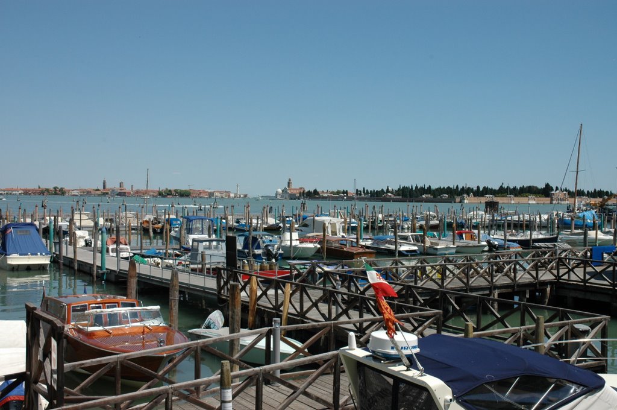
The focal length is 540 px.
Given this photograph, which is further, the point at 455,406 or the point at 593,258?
the point at 593,258

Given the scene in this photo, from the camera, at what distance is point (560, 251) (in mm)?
27031

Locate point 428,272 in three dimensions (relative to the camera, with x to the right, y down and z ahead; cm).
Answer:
(496, 280, 2241)

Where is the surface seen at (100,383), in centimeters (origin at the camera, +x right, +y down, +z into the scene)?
(-553, 475, 1443)

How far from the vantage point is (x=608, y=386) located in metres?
6.55

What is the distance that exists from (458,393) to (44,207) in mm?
62587

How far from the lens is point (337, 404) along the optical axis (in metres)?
8.15

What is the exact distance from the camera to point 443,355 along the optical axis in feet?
21.0

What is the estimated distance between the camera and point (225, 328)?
1709 cm

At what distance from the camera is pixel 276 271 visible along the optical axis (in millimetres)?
22781

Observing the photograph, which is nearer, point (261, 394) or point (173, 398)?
point (261, 394)

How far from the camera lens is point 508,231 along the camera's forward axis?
2825 inches

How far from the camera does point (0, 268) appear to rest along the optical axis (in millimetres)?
35375

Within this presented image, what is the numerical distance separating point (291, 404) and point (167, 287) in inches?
747

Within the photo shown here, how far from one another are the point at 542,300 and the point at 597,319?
39.6ft

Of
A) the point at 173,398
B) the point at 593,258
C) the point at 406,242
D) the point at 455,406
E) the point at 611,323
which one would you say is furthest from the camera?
the point at 406,242

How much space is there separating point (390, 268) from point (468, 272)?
10.2 feet

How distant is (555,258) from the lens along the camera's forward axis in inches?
892

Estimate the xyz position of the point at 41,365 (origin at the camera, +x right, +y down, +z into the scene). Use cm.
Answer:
(-332, 200, 677)

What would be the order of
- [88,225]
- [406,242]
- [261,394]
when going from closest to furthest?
[261,394]
[406,242]
[88,225]

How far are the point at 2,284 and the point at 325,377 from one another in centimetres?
2737

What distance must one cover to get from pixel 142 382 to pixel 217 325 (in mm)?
3951

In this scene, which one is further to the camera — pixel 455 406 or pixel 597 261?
pixel 597 261
